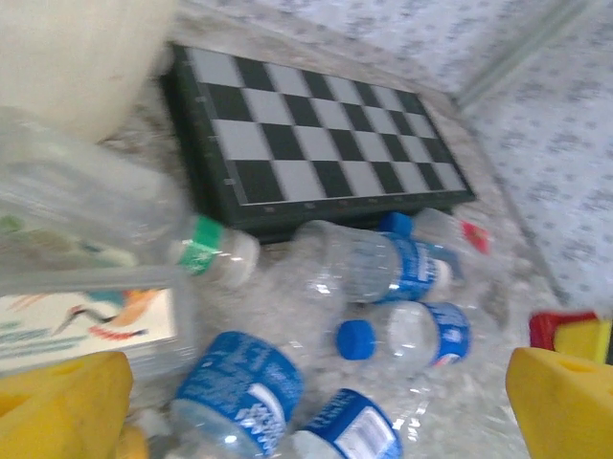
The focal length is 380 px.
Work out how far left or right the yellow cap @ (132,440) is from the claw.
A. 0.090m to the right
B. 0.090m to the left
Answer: B
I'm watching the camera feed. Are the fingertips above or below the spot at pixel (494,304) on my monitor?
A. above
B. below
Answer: B
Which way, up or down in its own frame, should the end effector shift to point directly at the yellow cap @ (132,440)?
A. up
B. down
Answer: B
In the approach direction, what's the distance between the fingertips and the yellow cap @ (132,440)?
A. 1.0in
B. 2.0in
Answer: B
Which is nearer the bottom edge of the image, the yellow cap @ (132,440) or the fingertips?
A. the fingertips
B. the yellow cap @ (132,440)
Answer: B
